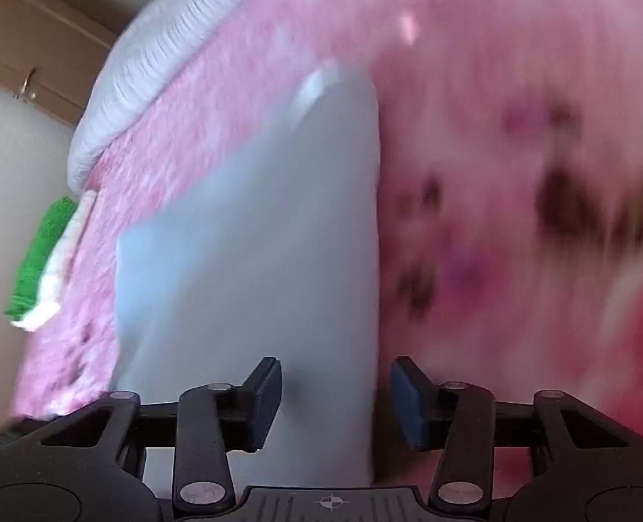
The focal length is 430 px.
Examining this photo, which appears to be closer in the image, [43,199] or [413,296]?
[413,296]

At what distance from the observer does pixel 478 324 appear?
0.179 m

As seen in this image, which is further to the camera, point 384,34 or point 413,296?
point 384,34

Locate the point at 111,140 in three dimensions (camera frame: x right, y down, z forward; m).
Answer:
(-0.552, -0.318, 1.036)

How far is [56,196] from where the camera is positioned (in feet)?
6.368

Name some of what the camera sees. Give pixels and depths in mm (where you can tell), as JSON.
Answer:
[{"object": "light blue garment", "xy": [262, 237]}, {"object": "green towel", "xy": [39, 255], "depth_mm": 847}]

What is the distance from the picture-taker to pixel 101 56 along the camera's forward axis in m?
2.149

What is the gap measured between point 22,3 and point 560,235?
2.799 meters

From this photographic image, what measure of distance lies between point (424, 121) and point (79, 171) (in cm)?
119.2

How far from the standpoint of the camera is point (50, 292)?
32.31 inches

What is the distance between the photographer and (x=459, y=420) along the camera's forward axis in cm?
8.1

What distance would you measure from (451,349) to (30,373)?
3.244 ft

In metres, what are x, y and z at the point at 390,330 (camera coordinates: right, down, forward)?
(0.033, 0.033, 0.208)

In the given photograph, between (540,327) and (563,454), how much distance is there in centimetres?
10.6

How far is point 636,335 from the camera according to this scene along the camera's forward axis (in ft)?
0.419

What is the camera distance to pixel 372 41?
1.189ft

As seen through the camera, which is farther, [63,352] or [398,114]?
[63,352]

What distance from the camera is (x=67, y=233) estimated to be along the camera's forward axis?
90.0 cm
